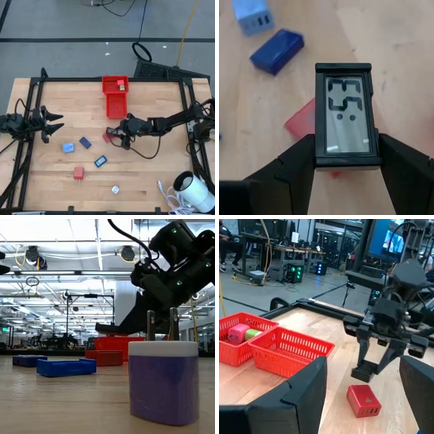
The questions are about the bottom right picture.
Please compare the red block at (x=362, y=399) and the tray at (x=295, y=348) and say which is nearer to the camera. The red block.
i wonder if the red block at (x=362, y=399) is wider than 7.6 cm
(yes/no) No.
